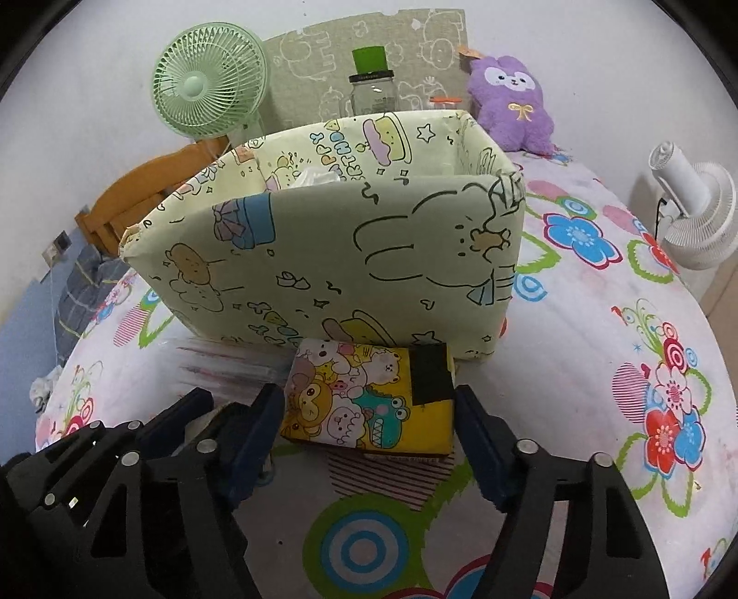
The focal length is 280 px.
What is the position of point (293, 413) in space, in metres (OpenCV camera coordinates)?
(-0.032, 0.042, 0.115)

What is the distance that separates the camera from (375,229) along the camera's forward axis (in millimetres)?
86

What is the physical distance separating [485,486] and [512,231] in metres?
0.080

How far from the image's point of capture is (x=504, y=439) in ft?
0.249

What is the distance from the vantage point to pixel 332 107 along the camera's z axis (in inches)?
18.55

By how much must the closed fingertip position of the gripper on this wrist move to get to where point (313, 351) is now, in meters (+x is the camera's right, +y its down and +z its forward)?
(-0.026, -0.019, 0.003)

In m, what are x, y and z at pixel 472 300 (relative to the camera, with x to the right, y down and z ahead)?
(0.040, -0.006, 0.104)

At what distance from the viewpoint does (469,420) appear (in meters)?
0.091

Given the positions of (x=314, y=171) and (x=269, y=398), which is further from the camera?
(x=314, y=171)

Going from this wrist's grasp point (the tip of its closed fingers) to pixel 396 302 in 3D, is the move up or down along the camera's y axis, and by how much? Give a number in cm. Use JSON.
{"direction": "up", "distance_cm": 4.1}

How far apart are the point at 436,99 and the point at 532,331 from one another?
0.423 m

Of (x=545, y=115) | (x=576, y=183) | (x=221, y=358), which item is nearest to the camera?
(x=221, y=358)

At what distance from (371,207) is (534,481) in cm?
9.1

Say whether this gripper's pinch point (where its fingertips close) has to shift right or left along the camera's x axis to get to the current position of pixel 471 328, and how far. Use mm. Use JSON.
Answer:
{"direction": "right", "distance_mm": 44}

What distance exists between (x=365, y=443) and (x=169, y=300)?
0.128 metres

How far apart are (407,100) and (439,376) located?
56.1 centimetres

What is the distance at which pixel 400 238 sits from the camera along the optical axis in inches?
3.45

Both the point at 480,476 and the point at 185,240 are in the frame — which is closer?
the point at 480,476

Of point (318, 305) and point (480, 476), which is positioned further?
point (318, 305)

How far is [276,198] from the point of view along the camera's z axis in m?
0.084

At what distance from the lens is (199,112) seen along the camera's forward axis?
29.5 centimetres

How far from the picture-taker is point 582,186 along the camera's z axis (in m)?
0.259

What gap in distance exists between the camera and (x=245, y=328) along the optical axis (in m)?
0.145

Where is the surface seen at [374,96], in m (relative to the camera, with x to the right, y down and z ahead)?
(0.012, -0.336, 0.342)

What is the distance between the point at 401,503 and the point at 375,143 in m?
0.231

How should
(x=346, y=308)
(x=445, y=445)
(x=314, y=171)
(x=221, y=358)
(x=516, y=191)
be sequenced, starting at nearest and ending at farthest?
(x=516, y=191) → (x=445, y=445) → (x=346, y=308) → (x=221, y=358) → (x=314, y=171)

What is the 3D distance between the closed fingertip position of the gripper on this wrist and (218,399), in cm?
9.3
